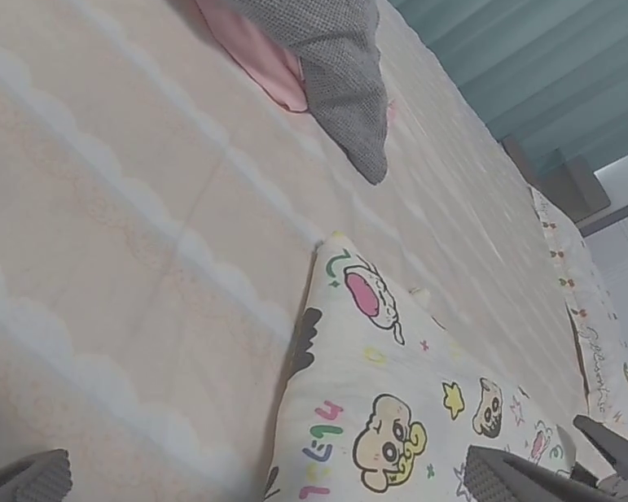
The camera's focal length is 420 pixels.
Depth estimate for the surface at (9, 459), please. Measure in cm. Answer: 9.3 cm
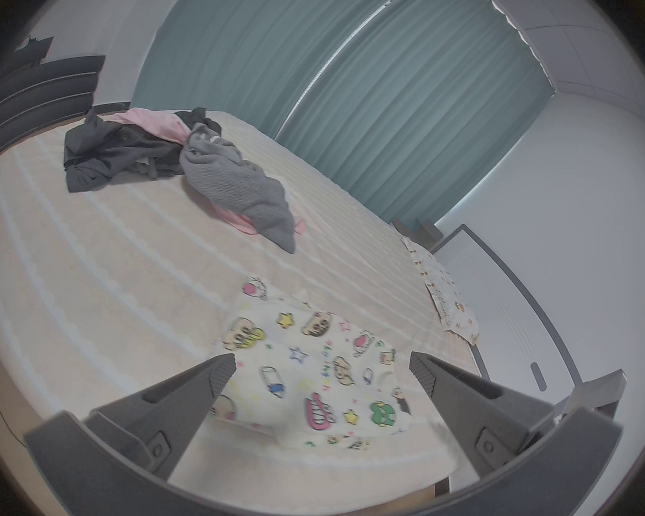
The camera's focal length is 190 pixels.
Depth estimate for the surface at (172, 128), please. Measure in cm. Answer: 26.6 cm
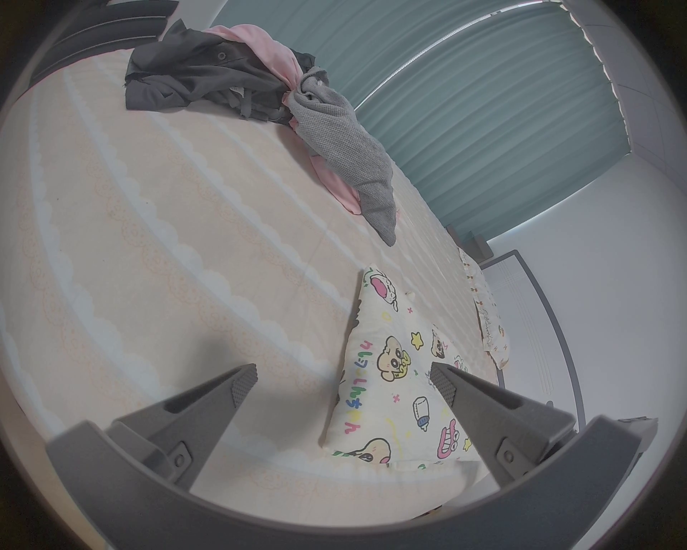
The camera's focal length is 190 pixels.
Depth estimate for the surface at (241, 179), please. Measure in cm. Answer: 17.6 cm
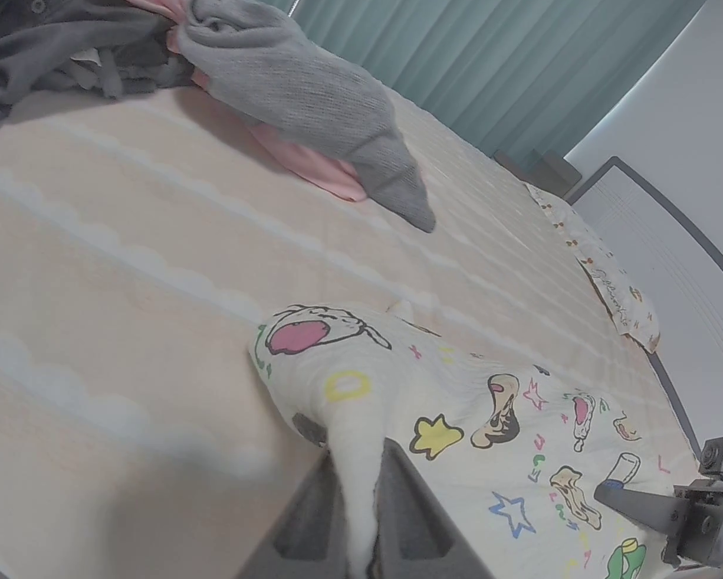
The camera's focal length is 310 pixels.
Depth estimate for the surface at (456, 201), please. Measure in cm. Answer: 48.6 cm
